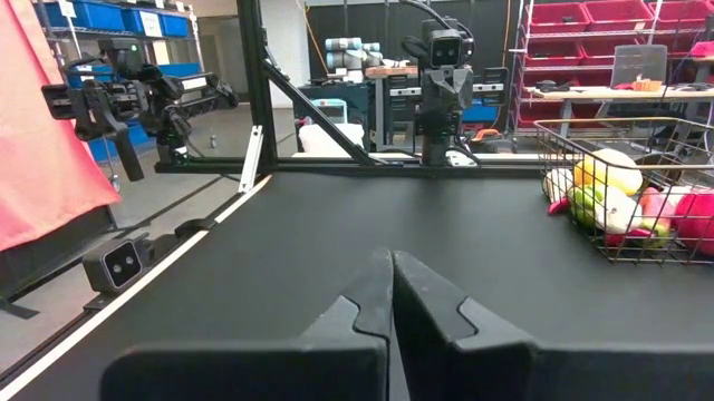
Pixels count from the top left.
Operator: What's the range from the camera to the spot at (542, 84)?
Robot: Estimated at 376.2 centimeters.
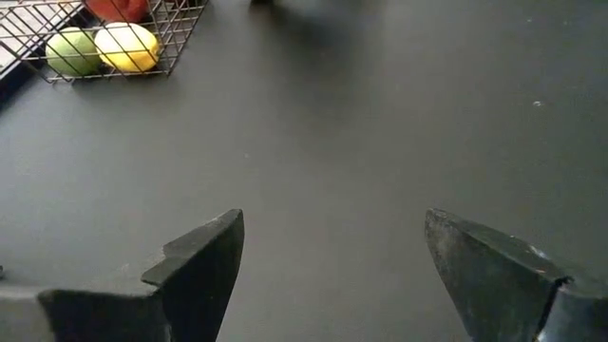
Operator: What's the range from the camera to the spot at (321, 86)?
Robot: Estimated at 30.0 centimeters.
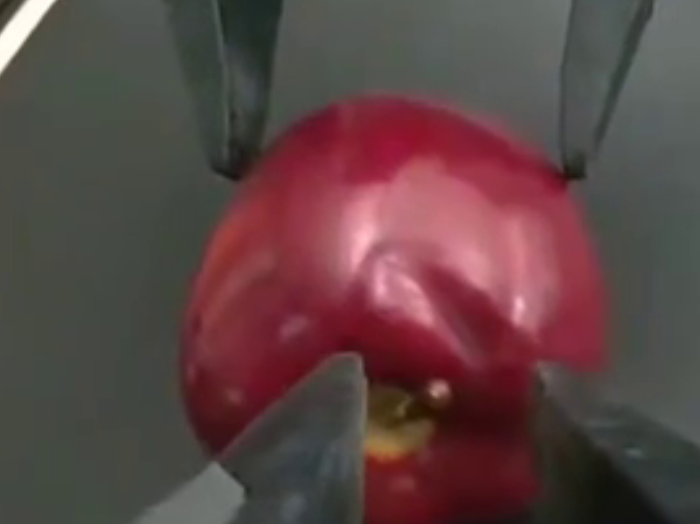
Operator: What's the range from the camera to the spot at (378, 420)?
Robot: Estimated at 12.6 centimeters.
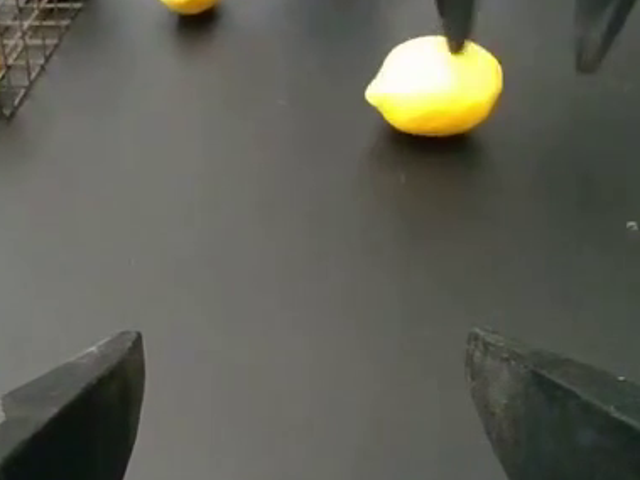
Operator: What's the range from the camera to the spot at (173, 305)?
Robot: Estimated at 24.5 centimeters.
